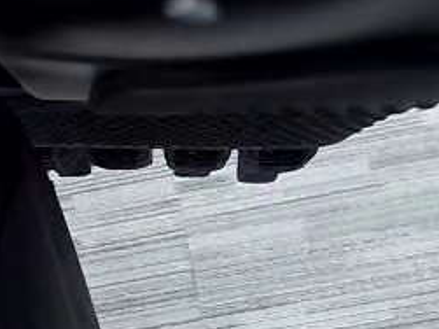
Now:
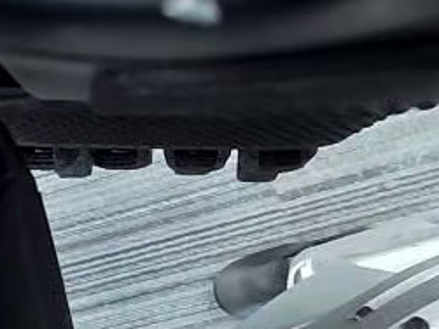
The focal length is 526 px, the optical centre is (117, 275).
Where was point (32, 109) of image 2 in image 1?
on the gripper
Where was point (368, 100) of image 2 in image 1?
on the gripper
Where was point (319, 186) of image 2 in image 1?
out of view
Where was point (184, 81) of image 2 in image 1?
on the gripper
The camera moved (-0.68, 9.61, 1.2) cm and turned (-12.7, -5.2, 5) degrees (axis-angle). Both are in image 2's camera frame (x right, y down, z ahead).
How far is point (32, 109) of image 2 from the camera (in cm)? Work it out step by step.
Same point in image 1: it moves with the camera, so can't triangulate
Depth by eye ~ 6.7 cm
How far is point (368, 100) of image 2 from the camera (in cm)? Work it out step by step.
Same point in image 1: it moves with the camera, so can't triangulate
Depth by eye ~ 6.2 cm
